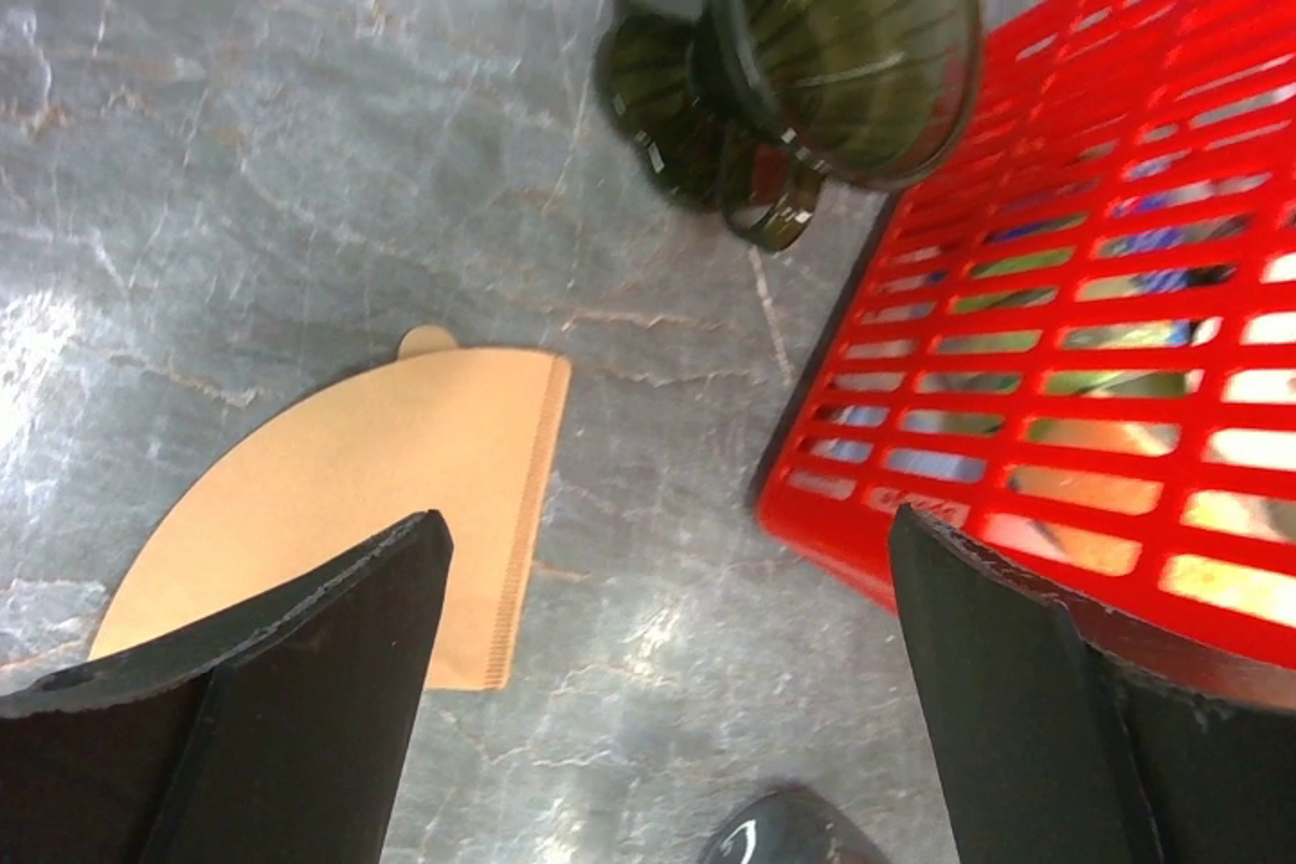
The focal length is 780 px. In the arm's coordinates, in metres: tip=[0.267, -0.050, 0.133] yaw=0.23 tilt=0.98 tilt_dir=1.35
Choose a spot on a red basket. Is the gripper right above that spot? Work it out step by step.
Red basket: pixel (1134, 315)
Where the gripper would land: (463, 481)
Gap right in the image ≈ 0.132 m
Gap up in the image ≈ 0.047 m
Image right, in the arm's axes = (cos(yaw), sin(yaw)) = (cos(0.23), sin(0.23)) = (0.974, 0.228)
Image up, in the arm's axes = (-sin(yaw), cos(yaw)) = (-0.228, 0.974)
Move = gap right * image right + gap up * image up = 0.132 * (0.974, 0.228) + 0.047 * (-0.228, 0.974) = (0.118, 0.076) m
Goal = tip + move = (0.267, -0.050) + (0.118, 0.076) = (0.385, 0.026) m
Length of the move = sqrt(0.118^2 + 0.076^2) = 0.140 m
Lined up (within 0.02 m)? 0.140 >= 0.02, so no
